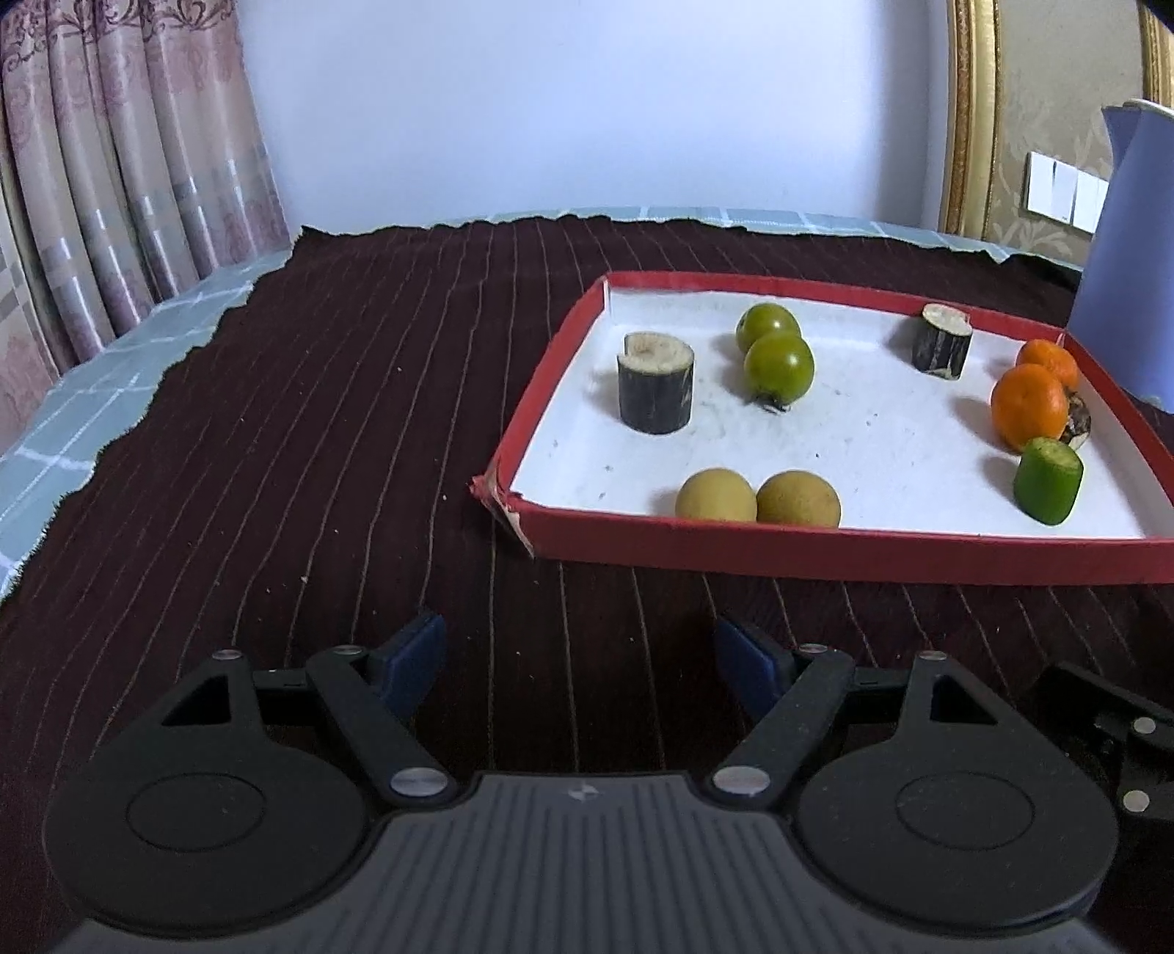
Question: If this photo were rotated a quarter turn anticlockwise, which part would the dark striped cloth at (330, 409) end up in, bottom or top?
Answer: Bottom.

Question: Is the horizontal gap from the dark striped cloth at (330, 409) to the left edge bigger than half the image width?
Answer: No.

